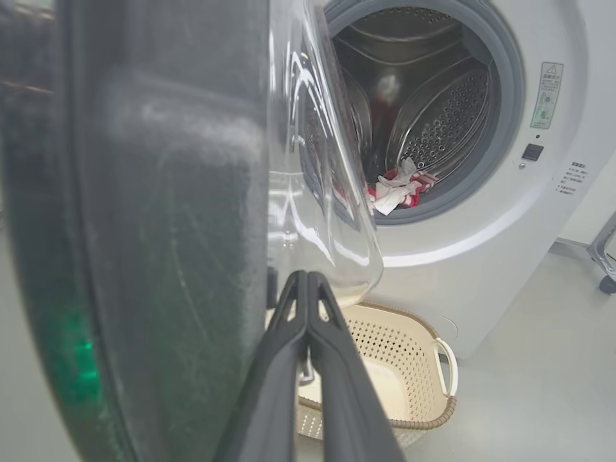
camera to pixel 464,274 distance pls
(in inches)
20.0 inches
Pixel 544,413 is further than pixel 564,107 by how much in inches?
8.5 inches
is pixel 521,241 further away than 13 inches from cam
yes
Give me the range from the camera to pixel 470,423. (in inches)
22.1 inches
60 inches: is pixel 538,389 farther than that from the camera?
no
